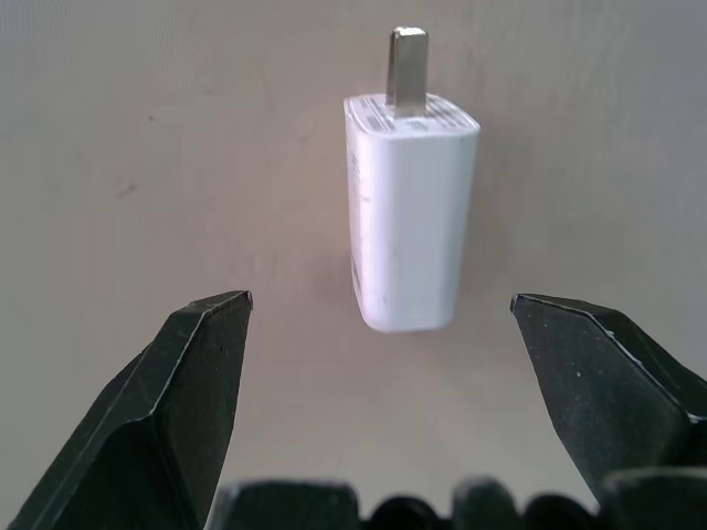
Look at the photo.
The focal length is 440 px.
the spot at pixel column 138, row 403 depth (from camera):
0.060 metres
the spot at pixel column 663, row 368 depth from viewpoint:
0.066 metres
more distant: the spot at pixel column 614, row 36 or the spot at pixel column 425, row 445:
The spot at pixel column 425, row 445
